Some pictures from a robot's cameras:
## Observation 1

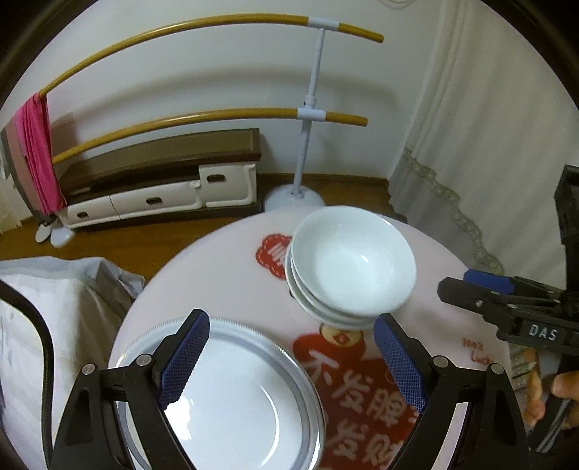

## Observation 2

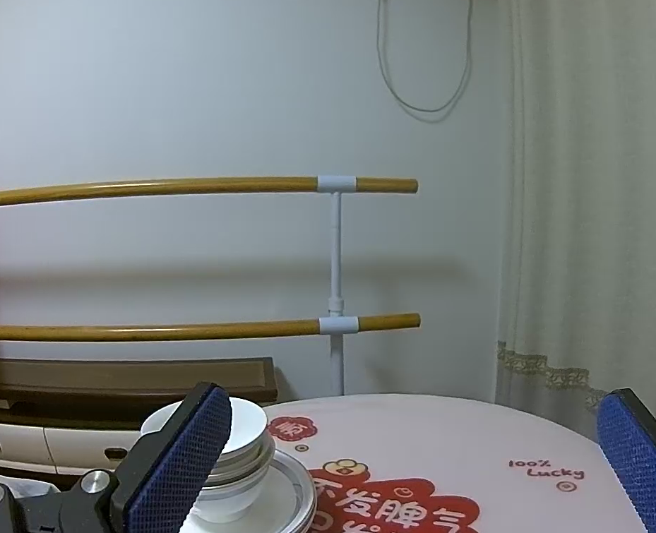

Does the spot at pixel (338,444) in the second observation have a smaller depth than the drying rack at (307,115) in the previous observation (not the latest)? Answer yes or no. yes
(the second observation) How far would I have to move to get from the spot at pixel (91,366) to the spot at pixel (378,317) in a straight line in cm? 106.1
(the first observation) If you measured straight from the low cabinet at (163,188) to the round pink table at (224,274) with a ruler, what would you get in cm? 86.9
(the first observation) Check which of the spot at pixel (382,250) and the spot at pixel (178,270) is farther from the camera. spot at pixel (178,270)
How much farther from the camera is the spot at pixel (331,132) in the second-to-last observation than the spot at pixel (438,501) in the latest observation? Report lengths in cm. 77.7
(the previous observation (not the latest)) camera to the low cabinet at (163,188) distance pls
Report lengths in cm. 88.8
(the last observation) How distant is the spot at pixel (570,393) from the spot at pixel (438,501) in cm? 104.2
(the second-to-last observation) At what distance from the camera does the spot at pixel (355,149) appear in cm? 124.3
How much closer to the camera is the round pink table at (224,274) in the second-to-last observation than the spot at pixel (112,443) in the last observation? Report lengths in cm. 91.7
